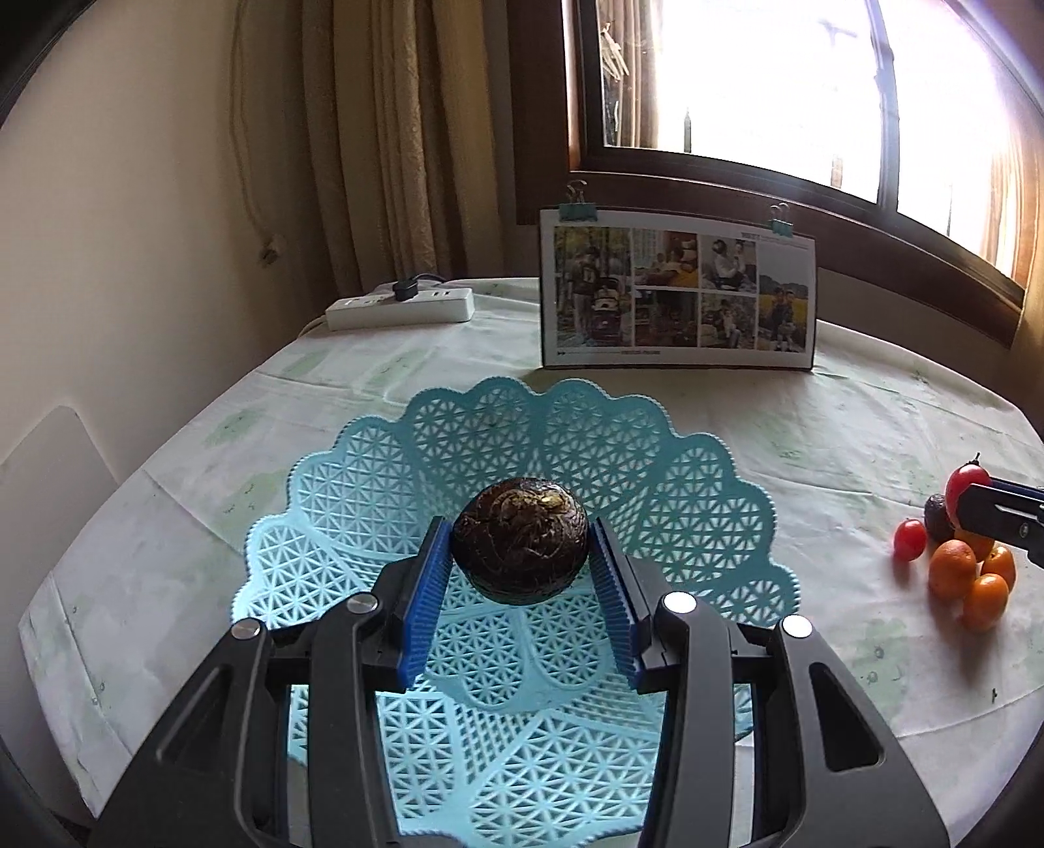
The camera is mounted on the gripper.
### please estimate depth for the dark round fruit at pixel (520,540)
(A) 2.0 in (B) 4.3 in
(B) 4.3 in

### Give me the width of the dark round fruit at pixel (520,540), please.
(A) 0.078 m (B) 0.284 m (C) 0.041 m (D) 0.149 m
(C) 0.041 m

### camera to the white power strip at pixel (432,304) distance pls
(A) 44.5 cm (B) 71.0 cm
(A) 44.5 cm

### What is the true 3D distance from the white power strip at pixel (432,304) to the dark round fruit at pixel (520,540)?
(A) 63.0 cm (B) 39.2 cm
(B) 39.2 cm

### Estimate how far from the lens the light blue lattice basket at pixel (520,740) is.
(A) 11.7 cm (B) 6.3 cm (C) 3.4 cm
(A) 11.7 cm

